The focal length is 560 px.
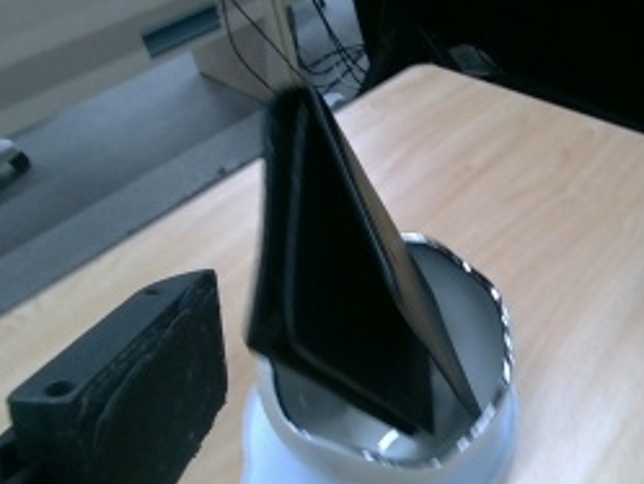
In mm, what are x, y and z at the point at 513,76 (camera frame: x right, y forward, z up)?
(565, 1601, 488)

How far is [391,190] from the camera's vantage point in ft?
1.69

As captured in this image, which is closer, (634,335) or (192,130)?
(634,335)

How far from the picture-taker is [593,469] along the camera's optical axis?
0.972 feet

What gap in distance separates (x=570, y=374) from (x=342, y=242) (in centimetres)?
21.5

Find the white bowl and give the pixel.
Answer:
(482, 449)

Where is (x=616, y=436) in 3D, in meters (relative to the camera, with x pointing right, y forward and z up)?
(0.175, 0.306, -0.115)

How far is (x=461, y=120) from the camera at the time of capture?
57.5cm

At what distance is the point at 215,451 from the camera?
36.0 centimetres

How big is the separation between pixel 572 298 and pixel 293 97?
0.28 meters

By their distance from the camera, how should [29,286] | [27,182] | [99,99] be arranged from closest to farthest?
[29,286] → [27,182] → [99,99]

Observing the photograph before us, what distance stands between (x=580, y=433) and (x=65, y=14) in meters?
1.30

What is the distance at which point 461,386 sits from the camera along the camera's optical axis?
27.8cm

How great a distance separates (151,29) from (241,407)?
123.0 centimetres

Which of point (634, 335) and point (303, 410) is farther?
point (634, 335)

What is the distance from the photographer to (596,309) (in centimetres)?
37.3

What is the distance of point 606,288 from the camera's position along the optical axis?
38.4cm

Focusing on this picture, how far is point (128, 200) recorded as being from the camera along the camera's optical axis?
5.389 feet

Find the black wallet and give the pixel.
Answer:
[345, 288]
